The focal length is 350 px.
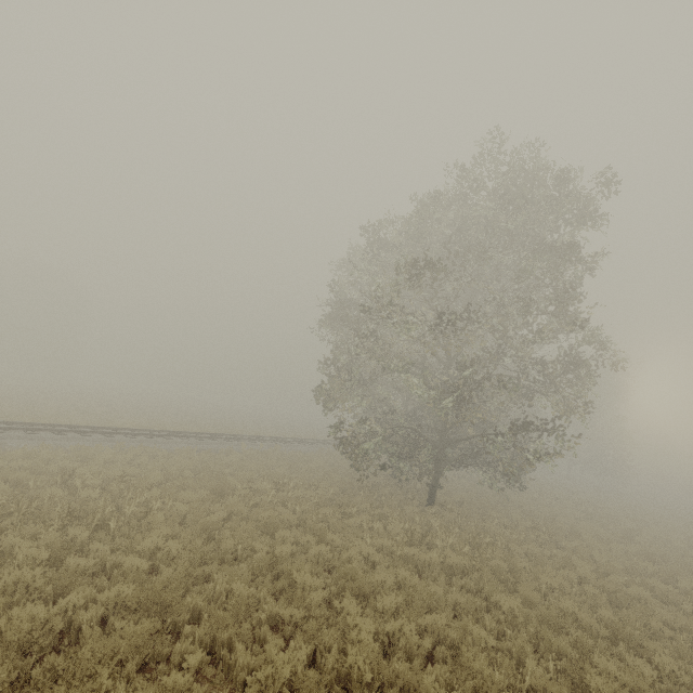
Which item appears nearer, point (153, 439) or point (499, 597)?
point (499, 597)

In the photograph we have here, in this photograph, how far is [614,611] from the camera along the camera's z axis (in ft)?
32.0

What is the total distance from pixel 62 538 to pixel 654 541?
2656cm

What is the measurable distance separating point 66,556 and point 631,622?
1336 cm

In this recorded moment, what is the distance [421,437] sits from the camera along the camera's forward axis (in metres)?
18.2

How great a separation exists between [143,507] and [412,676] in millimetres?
8867

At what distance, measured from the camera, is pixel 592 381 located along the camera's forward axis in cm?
1623

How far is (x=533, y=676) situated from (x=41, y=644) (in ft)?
26.0

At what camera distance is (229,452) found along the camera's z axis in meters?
21.5

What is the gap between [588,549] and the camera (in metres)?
14.2

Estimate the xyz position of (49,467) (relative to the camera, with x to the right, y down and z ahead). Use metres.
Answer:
(-10.88, 4.42, 12.68)

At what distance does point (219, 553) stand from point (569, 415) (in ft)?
49.4

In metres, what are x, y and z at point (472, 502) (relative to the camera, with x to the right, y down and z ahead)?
(7.47, 9.27, 20.53)

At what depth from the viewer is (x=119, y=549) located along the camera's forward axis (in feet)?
27.7

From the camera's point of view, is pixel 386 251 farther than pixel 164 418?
No

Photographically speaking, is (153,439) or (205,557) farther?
(153,439)

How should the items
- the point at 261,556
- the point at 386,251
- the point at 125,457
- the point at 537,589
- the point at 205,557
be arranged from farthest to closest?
1. the point at 386,251
2. the point at 125,457
3. the point at 537,589
4. the point at 261,556
5. the point at 205,557

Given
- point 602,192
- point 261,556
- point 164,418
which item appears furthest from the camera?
point 164,418
